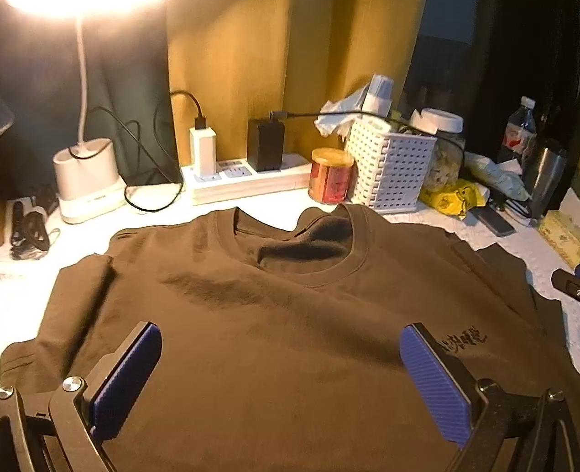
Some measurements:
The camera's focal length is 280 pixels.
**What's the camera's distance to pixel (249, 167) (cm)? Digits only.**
38.0

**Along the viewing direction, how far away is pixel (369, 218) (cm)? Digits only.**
31.5

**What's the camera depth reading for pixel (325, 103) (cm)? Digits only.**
39.4

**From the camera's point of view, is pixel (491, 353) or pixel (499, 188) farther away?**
pixel (499, 188)

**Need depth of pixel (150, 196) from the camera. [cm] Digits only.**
34.1

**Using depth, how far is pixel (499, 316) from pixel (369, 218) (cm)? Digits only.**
18.6

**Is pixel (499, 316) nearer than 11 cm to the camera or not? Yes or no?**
no

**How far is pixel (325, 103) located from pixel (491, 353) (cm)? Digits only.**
39.0

